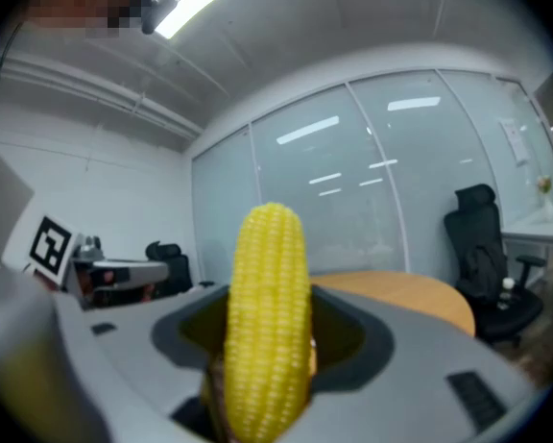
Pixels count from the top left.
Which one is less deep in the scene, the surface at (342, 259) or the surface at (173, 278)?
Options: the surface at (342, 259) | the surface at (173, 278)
the surface at (342, 259)

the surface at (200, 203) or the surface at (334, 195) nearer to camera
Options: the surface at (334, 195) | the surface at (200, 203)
the surface at (334, 195)

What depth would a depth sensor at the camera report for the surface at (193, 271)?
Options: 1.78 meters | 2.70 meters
1.78 meters

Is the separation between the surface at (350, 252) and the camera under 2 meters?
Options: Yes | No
Yes

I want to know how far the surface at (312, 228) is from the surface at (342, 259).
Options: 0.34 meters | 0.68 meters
0.34 meters

